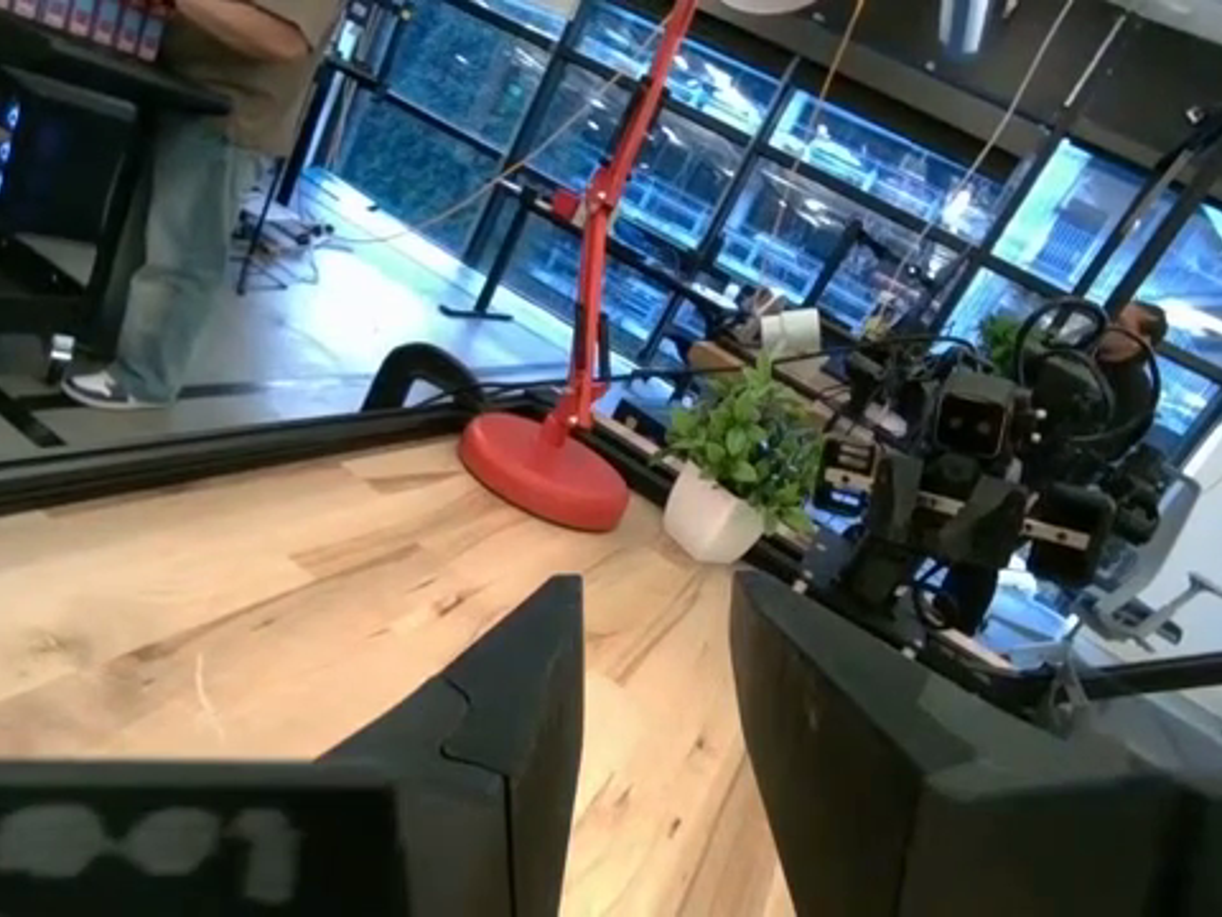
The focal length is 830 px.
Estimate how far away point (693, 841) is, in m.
0.380
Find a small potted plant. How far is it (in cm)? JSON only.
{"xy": [747, 441], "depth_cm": 65.1}
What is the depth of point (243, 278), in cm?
368.1
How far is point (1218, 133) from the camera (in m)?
3.938
